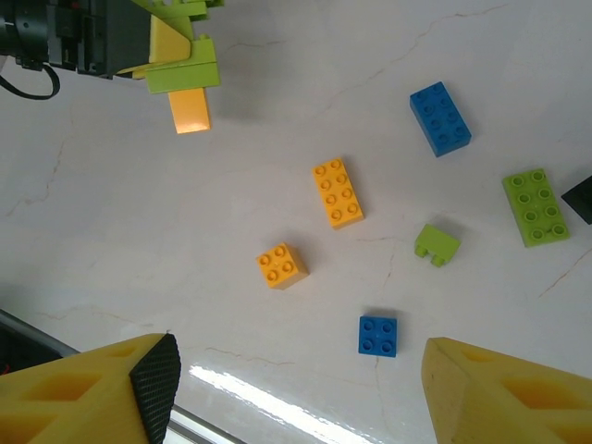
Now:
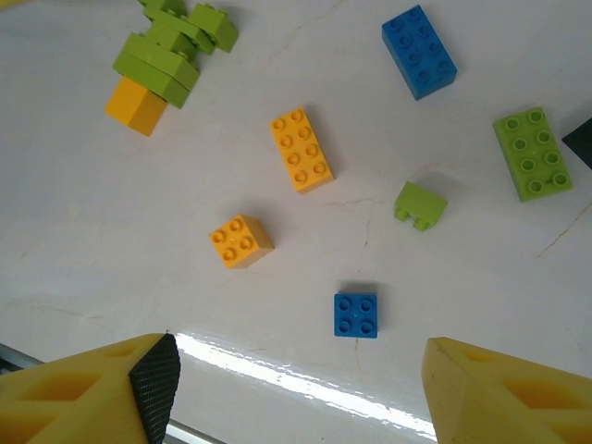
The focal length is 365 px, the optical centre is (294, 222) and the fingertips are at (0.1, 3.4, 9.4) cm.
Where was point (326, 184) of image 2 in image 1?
[358, 222]
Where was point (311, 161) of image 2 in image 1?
[345, 202]
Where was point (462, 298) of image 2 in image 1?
[472, 328]
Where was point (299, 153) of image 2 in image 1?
[336, 195]
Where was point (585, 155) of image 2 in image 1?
[581, 211]
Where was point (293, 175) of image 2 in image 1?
[330, 213]
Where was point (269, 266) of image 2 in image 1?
[304, 290]
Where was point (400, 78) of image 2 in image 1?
[423, 138]
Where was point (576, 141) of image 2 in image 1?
[572, 198]
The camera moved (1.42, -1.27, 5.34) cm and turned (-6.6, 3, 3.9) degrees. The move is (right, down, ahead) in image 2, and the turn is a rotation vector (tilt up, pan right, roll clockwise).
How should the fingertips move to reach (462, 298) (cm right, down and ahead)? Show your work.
Same point in image 1: (472, 328)
Lens distortion: small
Corrected for the turn = (472, 328) rotated by (6.6, -3, -3.9) degrees = (450, 271)
Disparity in y = 271 - 298 = -27 px
Pixels from centre = 271 - 222 = 49 px
Depth = (focal length * move down - pixels from centre * move ahead) / disparity = (365 * (-1.27) - 49 * 5.34) / (-27) = (-463.55 - 261.66) / (-27) = -725.21 / (-27) = 26.9 cm
Right of the camera ~ 12.5 cm
Down from the camera ~ 5.7 cm
Offset = (right, down, depth) - fingertips = (12.5, 5.7, 26.9) - (0.1, 3.4, 9.4) = (12.4, 2.3, 17.5) cm
Between the fingers? no
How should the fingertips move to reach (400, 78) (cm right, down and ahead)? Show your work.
Same point in image 1: (423, 138)
Lens distortion: small
Corrected for the turn = (423, 138) rotated by (6.6, -3, -3.9) degrees = (398, 86)
Disparity in y = 86 - 78 = 8 px, too small to triangulate
Depth by eye ~ 29.5 cm
Right of the camera = (x - centre x) * depth / focal length = (400 - 294) * 29.5 / 365 = 8.6 cm
Down from the camera = (y - centre y) * depth / focal length = (78 - 222) * 29.5 / 365 = -11.6 cm
Offset = (right, down, depth) - fingertips = (8.6, -11.6, 29.5) - (0.1, 3.4, 9.4) = (8.5, -15.0, 20.1) cm
Between the fingers? no
